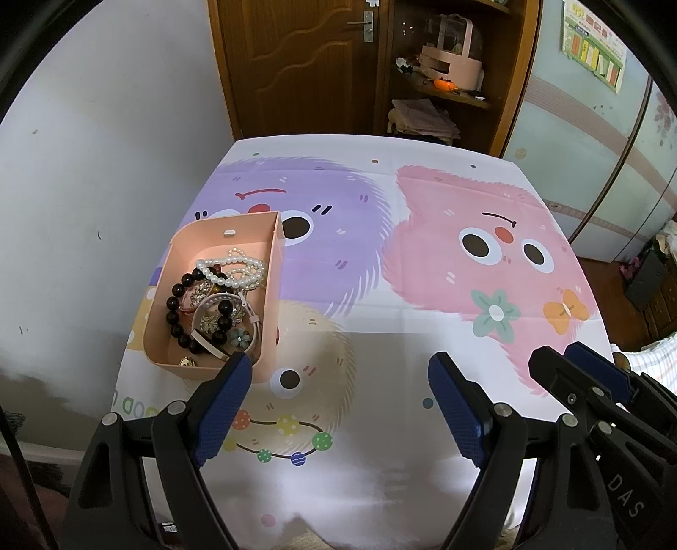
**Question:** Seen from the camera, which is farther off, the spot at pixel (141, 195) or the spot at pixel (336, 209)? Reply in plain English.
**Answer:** Farther: the spot at pixel (141, 195)

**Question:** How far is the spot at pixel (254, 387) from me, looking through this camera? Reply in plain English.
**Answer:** Its depth is about 216 millimetres.

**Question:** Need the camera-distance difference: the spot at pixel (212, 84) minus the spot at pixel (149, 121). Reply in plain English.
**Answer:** About 322 millimetres.

